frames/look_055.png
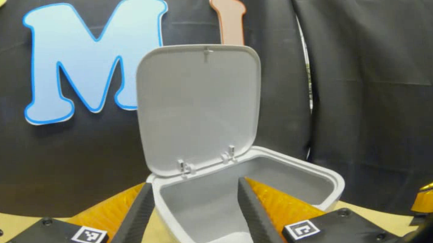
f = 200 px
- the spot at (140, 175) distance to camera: 51 centimetres
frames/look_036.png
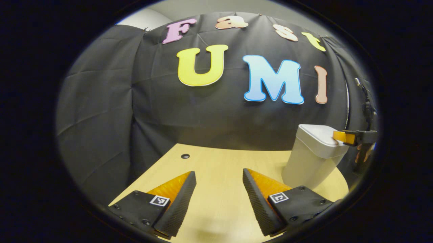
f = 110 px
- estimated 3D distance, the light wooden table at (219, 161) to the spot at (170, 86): 66 centimetres
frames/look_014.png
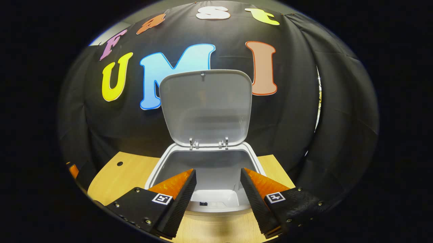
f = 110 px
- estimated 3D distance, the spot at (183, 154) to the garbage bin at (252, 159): 17 centimetres
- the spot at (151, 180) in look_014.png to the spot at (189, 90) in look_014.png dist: 21 centimetres
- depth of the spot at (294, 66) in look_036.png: 48 centimetres
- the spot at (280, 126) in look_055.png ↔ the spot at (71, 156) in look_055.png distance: 77 centimetres
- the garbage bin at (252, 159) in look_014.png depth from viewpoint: 21 centimetres
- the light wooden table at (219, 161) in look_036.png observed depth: 63 centimetres
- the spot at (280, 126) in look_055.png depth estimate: 81 centimetres
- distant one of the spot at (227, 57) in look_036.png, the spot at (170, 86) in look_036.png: the spot at (170, 86) in look_036.png
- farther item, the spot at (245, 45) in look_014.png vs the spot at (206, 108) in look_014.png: the spot at (245, 45) in look_014.png
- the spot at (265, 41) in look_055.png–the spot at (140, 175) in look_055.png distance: 77 centimetres
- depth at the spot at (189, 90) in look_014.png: 20 centimetres
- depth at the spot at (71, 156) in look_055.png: 39 centimetres
